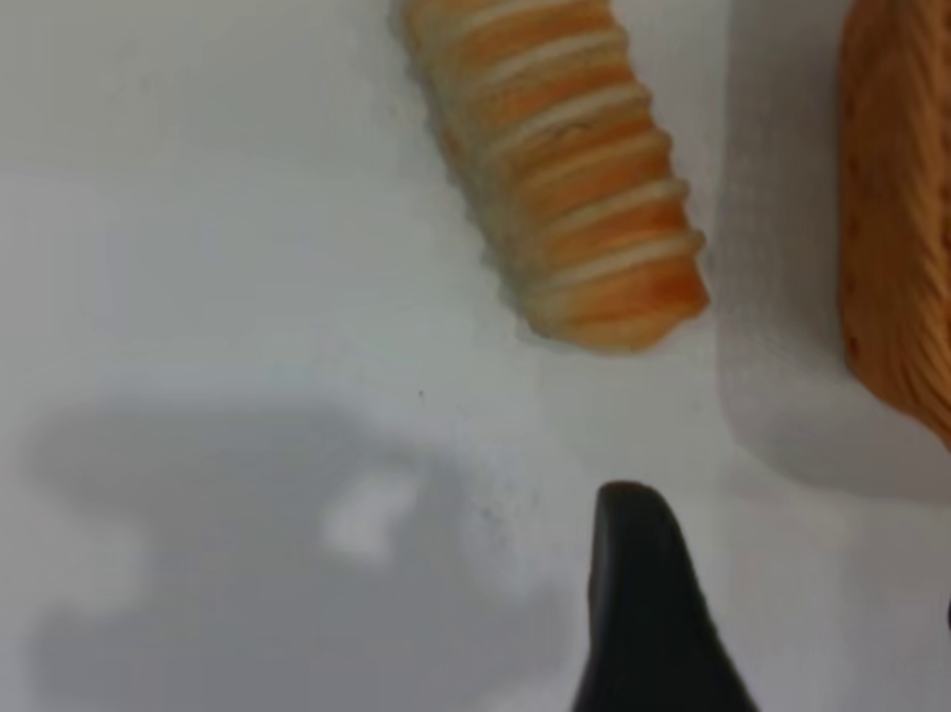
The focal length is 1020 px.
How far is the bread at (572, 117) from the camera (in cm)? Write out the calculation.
Actual size ~ 6.4 cm
Endpoints: (453, 168), (644, 87)
Size in the image = sqrt((644 - 453)**2 + (168 - 87)**2) = 207 px
Distance from the camera = focal length * actual size / size in the image = 1020 * 6.4 / 207 = 31.5 cm
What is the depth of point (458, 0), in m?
0.309
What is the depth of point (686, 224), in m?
0.310
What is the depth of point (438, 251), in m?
0.329
